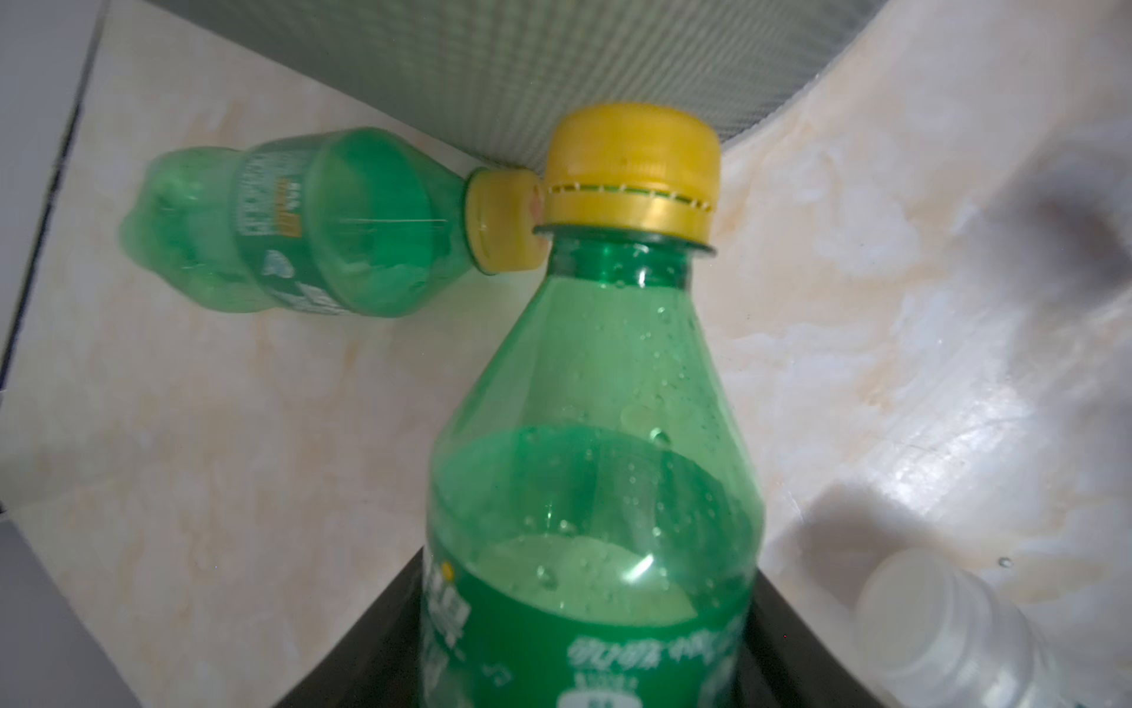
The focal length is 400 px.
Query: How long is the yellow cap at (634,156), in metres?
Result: 0.029 m
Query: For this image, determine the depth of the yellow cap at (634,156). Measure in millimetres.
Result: 60 mm
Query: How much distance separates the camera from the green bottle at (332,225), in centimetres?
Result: 11.8 cm
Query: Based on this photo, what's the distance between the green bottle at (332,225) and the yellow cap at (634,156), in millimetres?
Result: 100 mm
